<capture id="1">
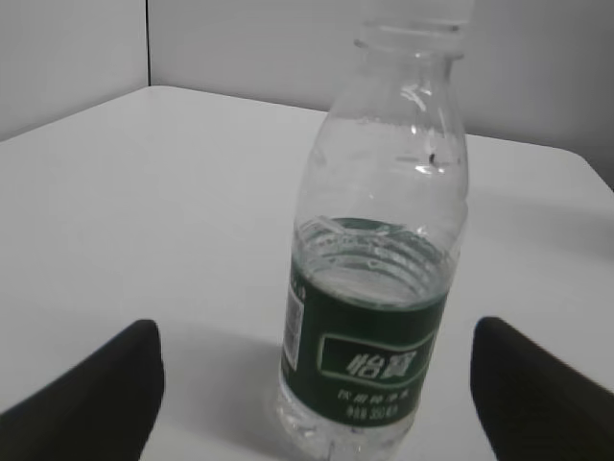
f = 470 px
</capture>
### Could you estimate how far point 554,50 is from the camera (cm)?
60.0

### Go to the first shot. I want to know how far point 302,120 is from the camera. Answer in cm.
63.3

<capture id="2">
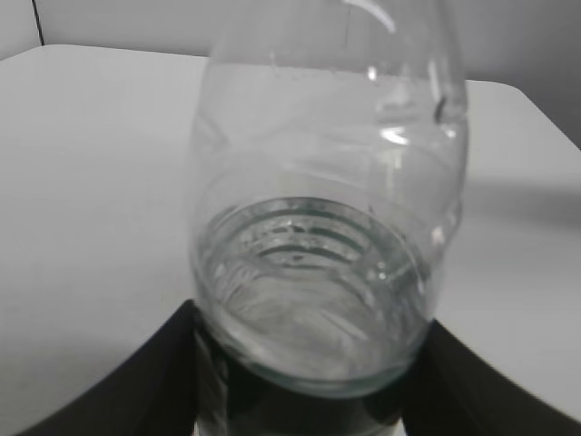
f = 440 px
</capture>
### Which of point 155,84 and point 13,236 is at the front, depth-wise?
point 13,236

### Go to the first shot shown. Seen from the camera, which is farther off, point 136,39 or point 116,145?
point 136,39

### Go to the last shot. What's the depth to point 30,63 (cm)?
45.1

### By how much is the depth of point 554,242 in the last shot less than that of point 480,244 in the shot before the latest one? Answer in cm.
10.2

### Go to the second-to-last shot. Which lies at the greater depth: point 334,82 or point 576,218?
point 334,82

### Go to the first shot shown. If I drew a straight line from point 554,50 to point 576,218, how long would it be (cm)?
25.1

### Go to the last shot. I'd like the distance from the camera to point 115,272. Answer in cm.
23.6

